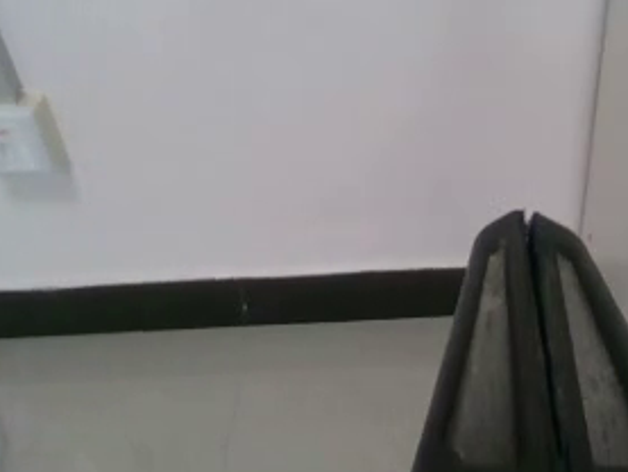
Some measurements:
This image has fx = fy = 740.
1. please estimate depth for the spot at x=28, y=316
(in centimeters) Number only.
96.2
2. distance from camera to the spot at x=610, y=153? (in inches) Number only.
27.2
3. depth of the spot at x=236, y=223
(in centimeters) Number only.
88.5
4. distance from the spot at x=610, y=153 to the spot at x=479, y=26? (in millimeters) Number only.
183
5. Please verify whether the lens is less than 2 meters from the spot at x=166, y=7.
Yes
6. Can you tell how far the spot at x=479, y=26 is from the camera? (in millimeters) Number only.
732
